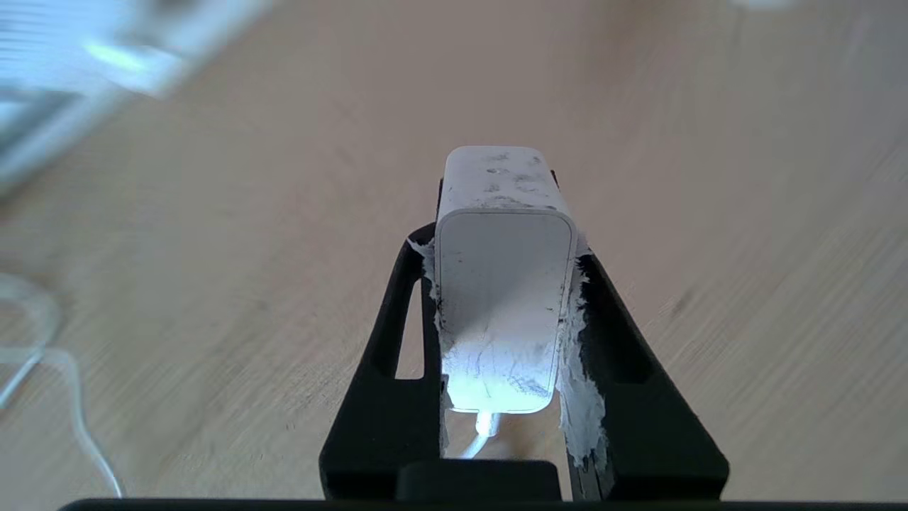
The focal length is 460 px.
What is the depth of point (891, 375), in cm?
22.6
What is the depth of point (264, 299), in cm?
23.1
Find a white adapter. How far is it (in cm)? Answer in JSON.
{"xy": [506, 231], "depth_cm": 9.5}
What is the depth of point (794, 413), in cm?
22.5
